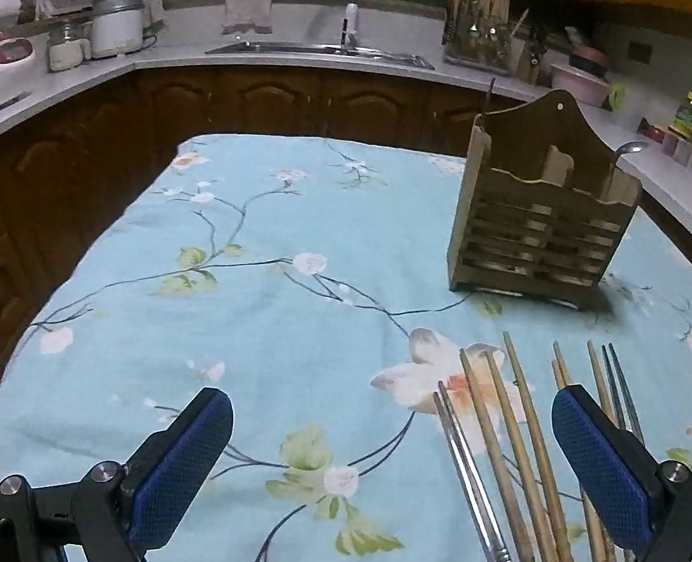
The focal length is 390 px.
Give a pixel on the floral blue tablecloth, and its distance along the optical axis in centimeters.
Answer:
(281,306), 30.6 centimeters

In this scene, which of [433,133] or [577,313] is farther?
[433,133]

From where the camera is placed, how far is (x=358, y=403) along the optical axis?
242 mm

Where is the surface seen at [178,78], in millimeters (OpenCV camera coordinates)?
(-612, -708, 1175)

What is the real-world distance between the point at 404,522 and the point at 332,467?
0.168 ft

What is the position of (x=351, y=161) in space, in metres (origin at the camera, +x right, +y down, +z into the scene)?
(0.006, -0.173, 0.551)

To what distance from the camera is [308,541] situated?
0.556 feet

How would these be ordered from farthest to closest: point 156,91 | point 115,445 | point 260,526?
1. point 156,91
2. point 115,445
3. point 260,526

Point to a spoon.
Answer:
(631, 150)

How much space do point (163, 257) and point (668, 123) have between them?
161.4cm

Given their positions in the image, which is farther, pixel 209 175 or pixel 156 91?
pixel 156 91

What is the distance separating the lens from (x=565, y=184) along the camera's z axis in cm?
26.5

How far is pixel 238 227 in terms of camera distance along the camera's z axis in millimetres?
391

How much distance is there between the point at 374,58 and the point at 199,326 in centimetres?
135.4

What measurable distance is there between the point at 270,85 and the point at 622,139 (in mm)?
1119

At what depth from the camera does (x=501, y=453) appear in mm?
216

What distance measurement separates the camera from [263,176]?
0.489 meters

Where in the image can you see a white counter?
(294, 58)

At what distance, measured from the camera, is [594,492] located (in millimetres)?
71

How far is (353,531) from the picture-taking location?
0.176m

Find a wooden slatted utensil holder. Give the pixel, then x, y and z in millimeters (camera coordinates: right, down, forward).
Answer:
[542, 226], at (160, -45, 292)
